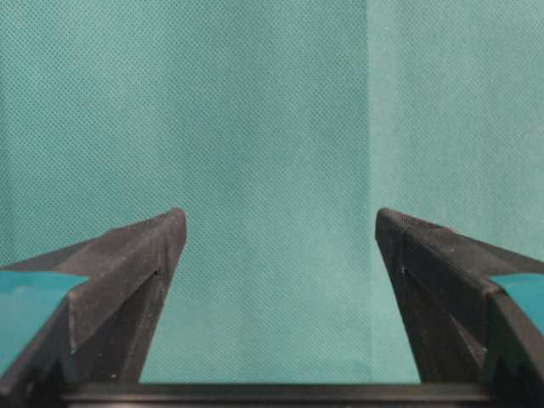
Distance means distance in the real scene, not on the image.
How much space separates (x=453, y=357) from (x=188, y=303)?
0.411 ft

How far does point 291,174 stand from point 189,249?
5.1 centimetres

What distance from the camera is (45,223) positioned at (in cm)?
21.7

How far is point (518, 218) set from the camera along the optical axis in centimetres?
22.7

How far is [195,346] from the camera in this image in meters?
0.226

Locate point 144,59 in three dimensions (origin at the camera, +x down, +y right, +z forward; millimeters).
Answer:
(-55, -46, 212)

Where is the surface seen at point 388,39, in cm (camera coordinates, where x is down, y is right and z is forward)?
(-6.5, 5.0, 21.6)

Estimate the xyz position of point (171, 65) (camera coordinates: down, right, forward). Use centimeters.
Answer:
(-5.3, -3.6, 21.3)

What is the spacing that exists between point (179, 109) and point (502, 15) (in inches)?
5.34

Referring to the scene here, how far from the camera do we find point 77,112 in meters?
0.213

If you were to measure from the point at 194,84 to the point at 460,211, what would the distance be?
4.77 inches

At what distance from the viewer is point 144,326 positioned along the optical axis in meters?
0.136

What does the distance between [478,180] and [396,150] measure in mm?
37

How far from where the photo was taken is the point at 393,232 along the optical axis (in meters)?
0.146

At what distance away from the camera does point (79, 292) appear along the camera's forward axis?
3.94 inches

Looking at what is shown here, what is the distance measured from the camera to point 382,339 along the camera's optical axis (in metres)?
0.229

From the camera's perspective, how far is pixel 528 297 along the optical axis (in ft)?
0.296

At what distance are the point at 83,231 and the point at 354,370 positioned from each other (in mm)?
127
